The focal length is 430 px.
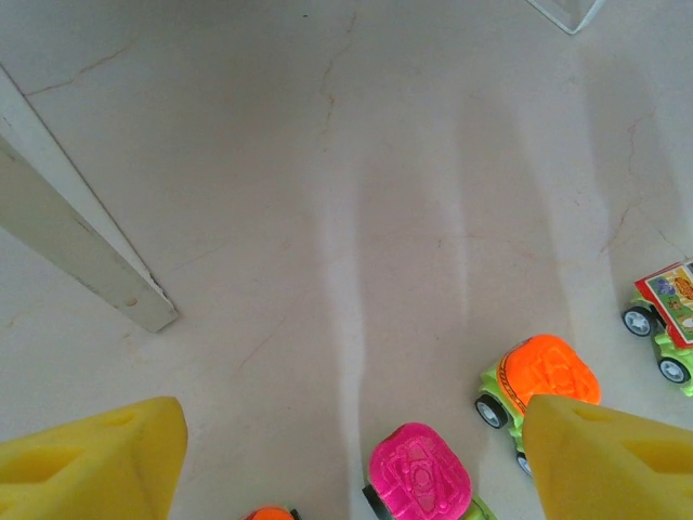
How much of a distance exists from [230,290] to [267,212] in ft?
0.127

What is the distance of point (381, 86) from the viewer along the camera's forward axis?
0.223 metres

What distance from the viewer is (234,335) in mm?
166

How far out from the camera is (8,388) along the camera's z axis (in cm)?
15.0

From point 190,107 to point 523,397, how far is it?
0.626ft

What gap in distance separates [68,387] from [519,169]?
0.709ft

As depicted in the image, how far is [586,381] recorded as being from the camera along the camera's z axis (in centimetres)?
13.6

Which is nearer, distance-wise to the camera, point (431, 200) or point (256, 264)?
point (256, 264)

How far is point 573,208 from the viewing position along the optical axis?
20.6 centimetres

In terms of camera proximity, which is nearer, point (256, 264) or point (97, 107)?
point (256, 264)

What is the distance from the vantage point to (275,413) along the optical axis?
0.513 feet

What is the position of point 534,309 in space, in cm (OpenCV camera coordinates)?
(8.1, 2.2, 18.3)

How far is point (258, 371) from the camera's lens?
0.161m

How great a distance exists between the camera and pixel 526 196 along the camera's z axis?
206 millimetres

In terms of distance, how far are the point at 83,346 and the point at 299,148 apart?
0.122 m

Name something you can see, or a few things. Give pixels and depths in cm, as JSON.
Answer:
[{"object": "white bar", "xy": [76, 232], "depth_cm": 9.5}]

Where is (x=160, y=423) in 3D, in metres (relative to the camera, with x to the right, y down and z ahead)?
(-0.037, 0.032, 0.084)
